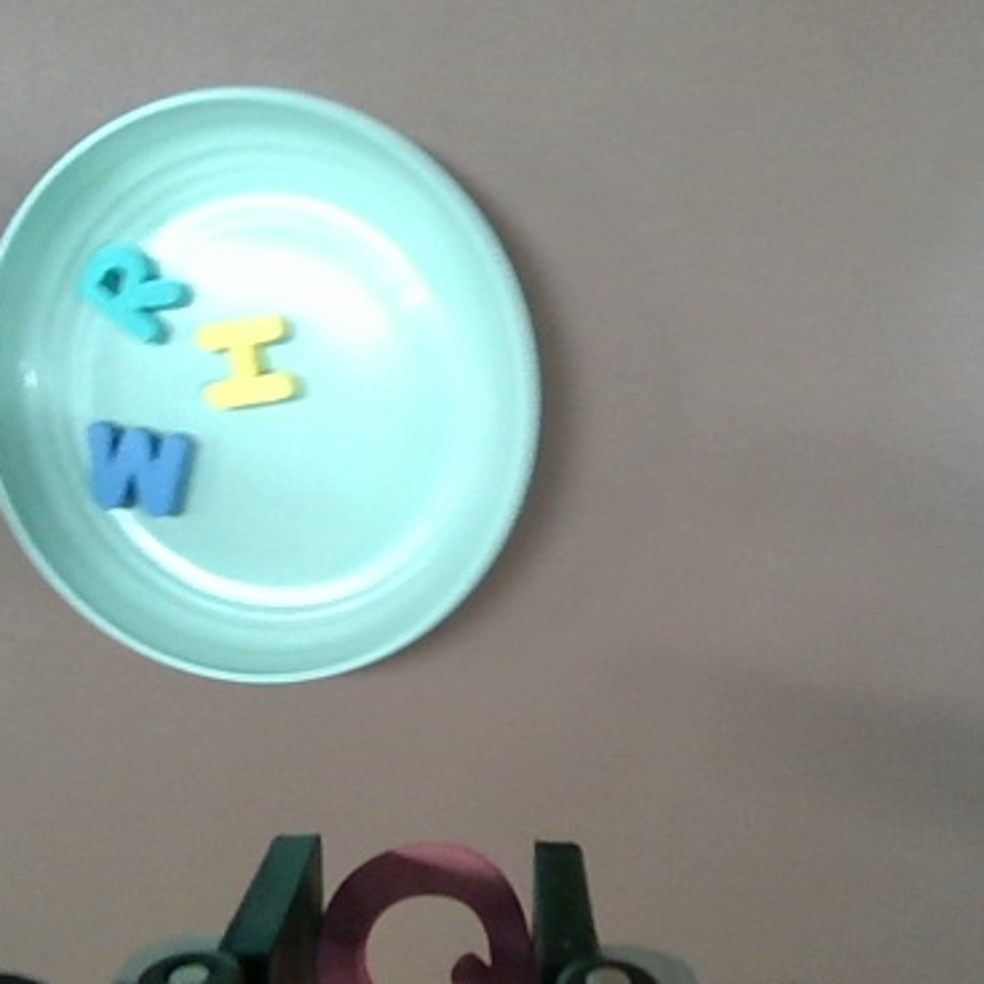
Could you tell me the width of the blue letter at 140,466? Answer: 3.7 centimeters
